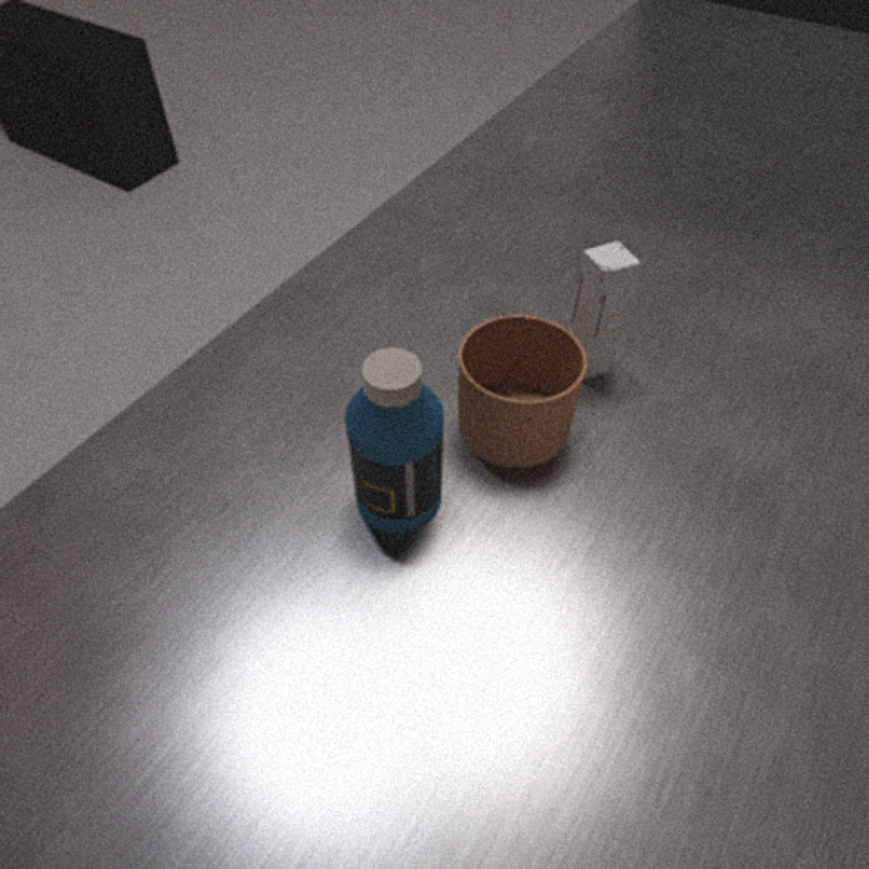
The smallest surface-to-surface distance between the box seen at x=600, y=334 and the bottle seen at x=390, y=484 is 5.3 inches.
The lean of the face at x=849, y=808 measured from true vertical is 90°.
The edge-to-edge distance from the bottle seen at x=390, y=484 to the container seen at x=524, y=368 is 1.2 inches.
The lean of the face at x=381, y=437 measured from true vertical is 32°.
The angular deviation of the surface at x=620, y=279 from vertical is 1°.
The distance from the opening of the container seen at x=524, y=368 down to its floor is 2.3 inches.
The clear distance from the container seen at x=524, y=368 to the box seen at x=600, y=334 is 1.0 inches.
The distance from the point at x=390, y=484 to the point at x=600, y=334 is 7.4 inches.
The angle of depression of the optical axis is 50°.
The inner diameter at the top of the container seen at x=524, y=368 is 2.9 inches.
